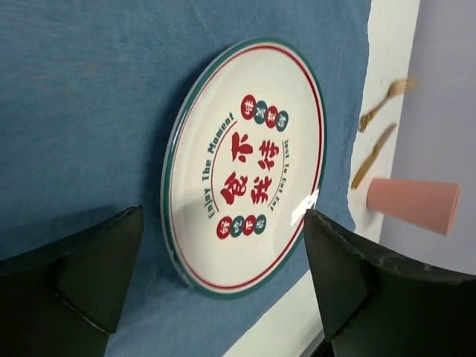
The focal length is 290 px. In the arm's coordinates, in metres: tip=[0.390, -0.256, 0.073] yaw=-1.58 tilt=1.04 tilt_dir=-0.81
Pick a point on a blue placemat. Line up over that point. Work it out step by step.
Blue placemat: pixel (98, 76)
Where the gripper would land: (173, 199)
Offset right in the picture ≈ -0.034 m
Offset up in the picture ≈ 0.069 m
Picture right, in the arm's axes = (cos(yaw), sin(yaw)) = (cos(-1.58), sin(-1.58)) = (-0.009, -1.000)
Picture up, in the arm's axes = (-sin(yaw), cos(yaw)) = (1.000, -0.009)
Move = offset right * picture right + offset up * picture up = -0.034 * (-0.009, -1.000) + 0.069 * (1.000, -0.009) = (0.069, 0.033) m
Target = tip + move = (0.390, -0.256) + (0.069, 0.033) = (0.459, -0.223) m
Distance to move = sqrt(0.069^2 + 0.033^2) = 0.076 m
Lined up already (within 0.02 m)? 0.076 >= 0.02, so no
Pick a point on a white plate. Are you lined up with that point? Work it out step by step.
White plate: pixel (243, 163)
Where the gripper would land: (173, 199)
Offset right in the picture ≈ 0.075 m
Offset up in the picture ≈ 0.011 m
Picture right, in the arm's axes = (cos(yaw), sin(yaw)) = (cos(-1.58), sin(-1.58)) = (-0.009, -1.000)
Picture up, in the arm's axes = (-sin(yaw), cos(yaw)) = (1.000, -0.009)
Move = offset right * picture right + offset up * picture up = 0.075 * (-0.009, -1.000) + 0.011 * (1.000, -0.009) = (0.010, -0.075) m
Target = tip + move = (0.390, -0.256) + (0.010, -0.075) = (0.400, -0.331) m
Distance to move = sqrt(0.010^2 + (-0.075)^2) = 0.076 m
Lined up (within 0.02 m)? 0.076 >= 0.02, so no
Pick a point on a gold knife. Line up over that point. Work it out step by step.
Gold knife: pixel (362, 171)
Where the gripper would land: (173, 199)
Offset right in the picture ≈ 0.383 m
Offset up in the picture ≈ -0.045 m, after correcting for the viewing angle (in raw pixels, the point is above the landing spot)
Picture right, in the arm's axes = (cos(yaw), sin(yaw)) = (cos(-1.58), sin(-1.58)) = (-0.009, -1.000)
Picture up, in the arm's axes = (-sin(yaw), cos(yaw)) = (1.000, -0.009)
Move = offset right * picture right + offset up * picture up = 0.383 * (-0.009, -1.000) + (-0.045) * (1.000, -0.009) = (-0.048, -0.383) m
Target = tip + move = (0.390, -0.256) + (-0.048, -0.383) = (0.342, -0.639) m
Distance to move = sqrt((-0.048)^2 + (-0.383)^2) = 0.386 m
Lined up already (within 0.02 m)? 0.386 >= 0.02, so no
